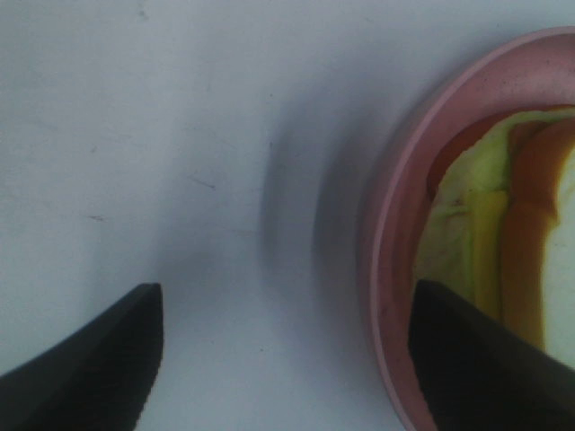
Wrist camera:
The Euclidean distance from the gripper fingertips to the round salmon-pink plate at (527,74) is sixteen centimetres.
